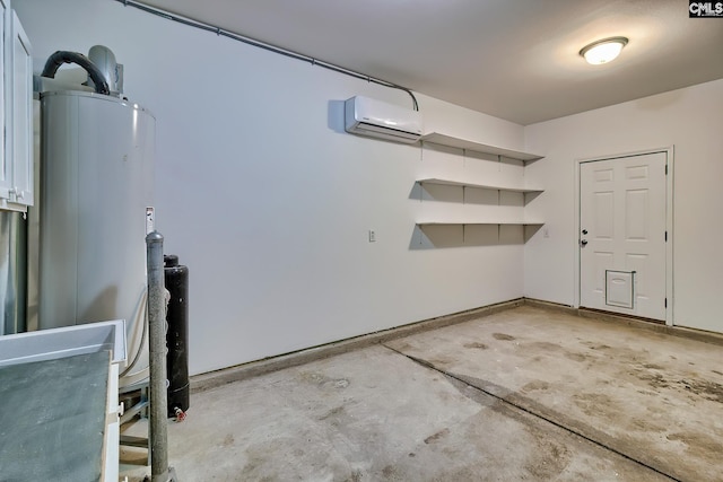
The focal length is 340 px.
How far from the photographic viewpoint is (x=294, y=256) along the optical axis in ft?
10.2

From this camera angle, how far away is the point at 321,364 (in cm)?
312

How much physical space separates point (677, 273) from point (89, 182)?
554 cm

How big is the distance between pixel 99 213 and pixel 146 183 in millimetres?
293

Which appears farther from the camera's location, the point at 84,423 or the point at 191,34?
the point at 191,34

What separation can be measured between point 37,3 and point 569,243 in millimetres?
5847

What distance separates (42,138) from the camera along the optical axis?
1.72 m

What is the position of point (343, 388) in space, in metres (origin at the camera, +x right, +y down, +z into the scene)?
(-0.14, 1.14, 2.64)

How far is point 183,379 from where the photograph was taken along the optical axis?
224 centimetres

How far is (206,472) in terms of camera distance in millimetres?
1753

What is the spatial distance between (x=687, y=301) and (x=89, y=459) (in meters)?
5.31

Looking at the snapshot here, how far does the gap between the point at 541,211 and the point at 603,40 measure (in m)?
2.79

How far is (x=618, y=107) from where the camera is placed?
4.35 metres

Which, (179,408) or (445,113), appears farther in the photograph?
(445,113)

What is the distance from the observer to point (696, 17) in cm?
246

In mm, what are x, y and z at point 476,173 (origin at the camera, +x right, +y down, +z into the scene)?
(1581, -935, 4711)

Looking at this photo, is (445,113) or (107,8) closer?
(107,8)

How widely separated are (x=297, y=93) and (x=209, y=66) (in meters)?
0.74

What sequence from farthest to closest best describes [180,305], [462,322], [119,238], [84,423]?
[462,322], [180,305], [119,238], [84,423]

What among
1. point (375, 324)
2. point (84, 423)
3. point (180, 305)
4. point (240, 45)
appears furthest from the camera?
point (375, 324)

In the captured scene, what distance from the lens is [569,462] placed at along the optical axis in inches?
71.8

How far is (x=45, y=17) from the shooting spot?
2076mm

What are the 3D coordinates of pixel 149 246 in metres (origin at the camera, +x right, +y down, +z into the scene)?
(-0.94, 0.03, 1.52)
